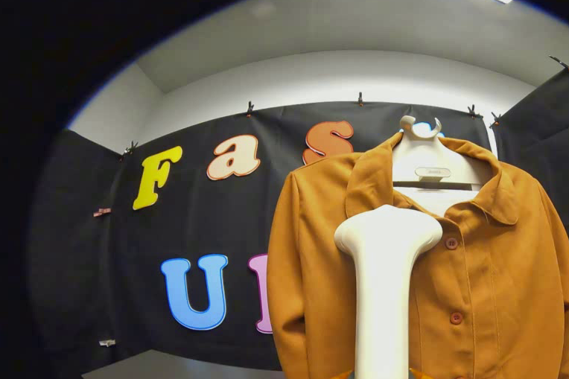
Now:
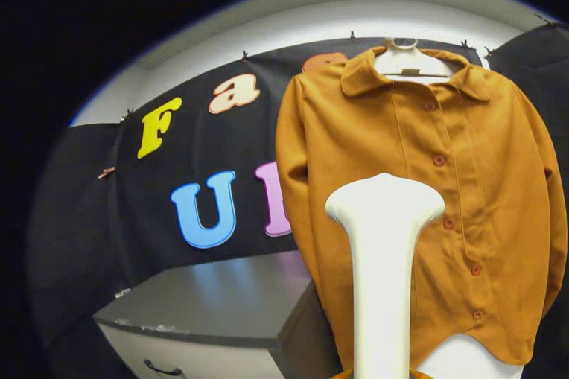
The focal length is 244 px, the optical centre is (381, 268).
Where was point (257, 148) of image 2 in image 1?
[252, 234]
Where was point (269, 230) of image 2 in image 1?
[260, 327]
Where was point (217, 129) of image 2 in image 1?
[213, 199]
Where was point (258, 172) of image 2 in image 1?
[252, 263]
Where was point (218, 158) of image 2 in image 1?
[212, 236]
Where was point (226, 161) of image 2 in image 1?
[220, 241]
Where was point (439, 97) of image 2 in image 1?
[463, 228]
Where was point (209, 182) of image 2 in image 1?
[200, 263]
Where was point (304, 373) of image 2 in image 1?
out of view
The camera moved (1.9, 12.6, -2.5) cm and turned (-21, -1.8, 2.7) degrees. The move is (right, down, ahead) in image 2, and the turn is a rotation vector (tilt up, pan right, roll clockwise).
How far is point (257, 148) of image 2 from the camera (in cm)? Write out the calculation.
Match in image 1: (252, 234)
Lens distortion: too large to triangulate
Estimated depth ≈ 71.0 cm
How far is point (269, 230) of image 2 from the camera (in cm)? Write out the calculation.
Match in image 1: (260, 327)
Lens distortion: too large to triangulate
Estimated depth ≈ 82.6 cm
